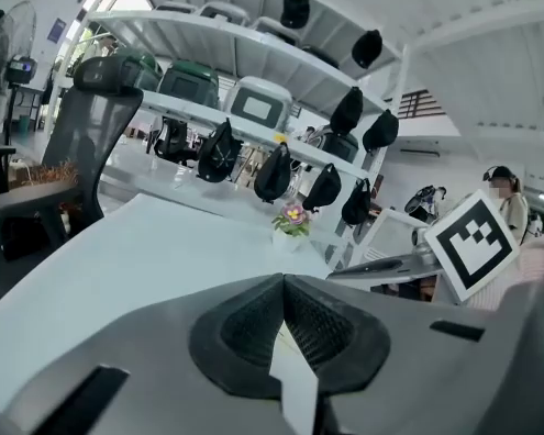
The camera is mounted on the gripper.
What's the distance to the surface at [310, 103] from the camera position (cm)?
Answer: Its depth is about 108 cm.
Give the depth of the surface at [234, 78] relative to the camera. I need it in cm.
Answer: Looks like 96 cm.
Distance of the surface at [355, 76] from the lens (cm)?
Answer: 99 cm.
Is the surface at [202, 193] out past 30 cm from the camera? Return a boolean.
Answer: true
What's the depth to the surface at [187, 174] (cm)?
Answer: About 101 cm.
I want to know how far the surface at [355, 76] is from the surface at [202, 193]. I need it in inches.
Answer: Approximately 59 in.
